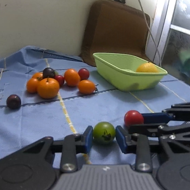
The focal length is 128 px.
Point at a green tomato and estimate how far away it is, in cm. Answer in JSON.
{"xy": [103, 132], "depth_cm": 14.5}
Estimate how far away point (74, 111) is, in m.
0.20
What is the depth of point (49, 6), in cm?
31.5
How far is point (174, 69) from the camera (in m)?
0.63
